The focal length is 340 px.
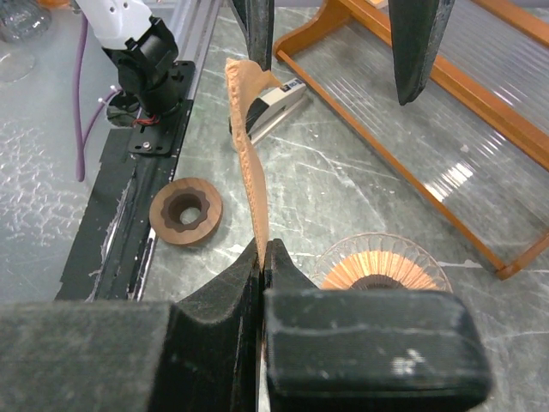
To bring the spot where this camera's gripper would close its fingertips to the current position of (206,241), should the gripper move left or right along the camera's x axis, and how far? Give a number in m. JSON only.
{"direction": "left", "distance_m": 0.100}

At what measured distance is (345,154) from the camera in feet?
1.672

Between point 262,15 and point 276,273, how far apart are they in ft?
0.289

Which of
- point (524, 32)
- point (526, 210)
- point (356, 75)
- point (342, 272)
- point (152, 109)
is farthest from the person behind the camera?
point (356, 75)

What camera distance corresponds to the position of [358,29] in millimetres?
625

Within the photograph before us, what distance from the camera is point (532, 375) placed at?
372 millimetres

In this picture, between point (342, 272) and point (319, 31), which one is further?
point (319, 31)

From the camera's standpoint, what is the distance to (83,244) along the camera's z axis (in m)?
0.470

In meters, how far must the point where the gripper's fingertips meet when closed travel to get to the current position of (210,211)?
0.319

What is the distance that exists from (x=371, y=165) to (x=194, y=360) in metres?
0.487

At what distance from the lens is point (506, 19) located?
39.7 centimetres

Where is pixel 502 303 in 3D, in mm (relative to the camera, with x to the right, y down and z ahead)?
(269, 121, 406)

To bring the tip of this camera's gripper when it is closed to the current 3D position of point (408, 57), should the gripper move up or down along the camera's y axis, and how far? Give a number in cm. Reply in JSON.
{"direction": "up", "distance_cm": 7.7}

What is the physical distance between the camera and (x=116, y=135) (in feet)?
1.800

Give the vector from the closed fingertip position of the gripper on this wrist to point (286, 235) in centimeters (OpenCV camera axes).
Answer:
(1.1, 2.7, 31.1)

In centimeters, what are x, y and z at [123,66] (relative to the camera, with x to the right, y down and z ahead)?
(-20.9, -18.2, 44.5)

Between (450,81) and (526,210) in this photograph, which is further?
(526,210)

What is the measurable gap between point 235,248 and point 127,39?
0.975ft

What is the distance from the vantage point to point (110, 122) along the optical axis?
1.847ft

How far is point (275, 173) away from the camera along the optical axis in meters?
0.504

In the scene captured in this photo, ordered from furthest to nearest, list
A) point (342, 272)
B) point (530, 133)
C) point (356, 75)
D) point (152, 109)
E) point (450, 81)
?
point (356, 75)
point (152, 109)
point (450, 81)
point (530, 133)
point (342, 272)

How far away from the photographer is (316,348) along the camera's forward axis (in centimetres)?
3.1

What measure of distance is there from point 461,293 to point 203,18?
66.1cm

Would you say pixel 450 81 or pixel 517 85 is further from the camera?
pixel 517 85

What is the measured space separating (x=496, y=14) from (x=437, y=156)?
18.7cm

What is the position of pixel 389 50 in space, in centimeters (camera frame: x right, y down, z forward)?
(19.4, -27.4, 59.8)

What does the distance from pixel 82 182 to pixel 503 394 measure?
24.41 inches
